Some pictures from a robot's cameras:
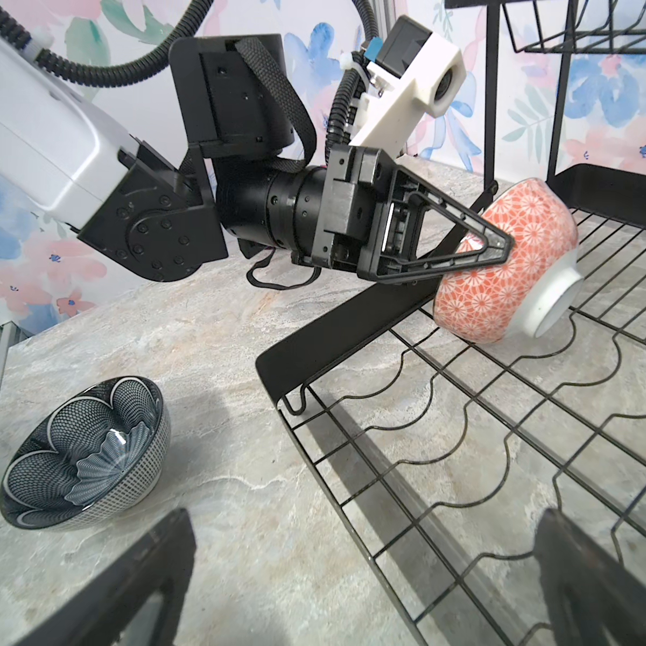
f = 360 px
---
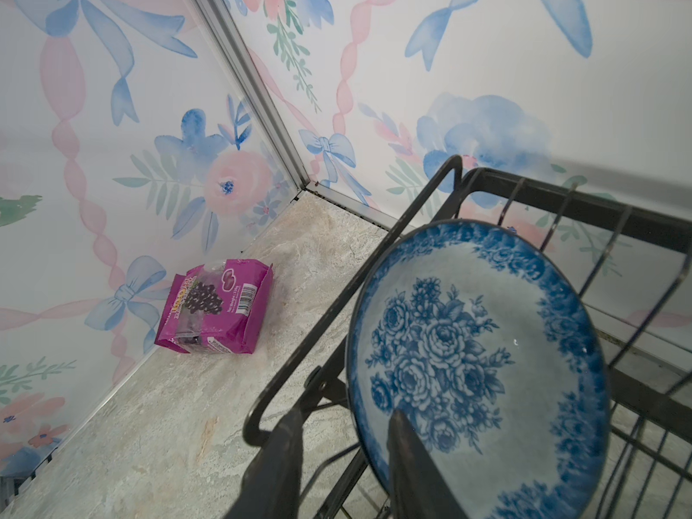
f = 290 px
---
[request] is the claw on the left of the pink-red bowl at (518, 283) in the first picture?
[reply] yes
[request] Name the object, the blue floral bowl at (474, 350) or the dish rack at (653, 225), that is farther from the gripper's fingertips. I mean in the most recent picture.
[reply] the dish rack
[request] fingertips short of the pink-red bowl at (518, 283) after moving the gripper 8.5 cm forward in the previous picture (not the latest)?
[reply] yes
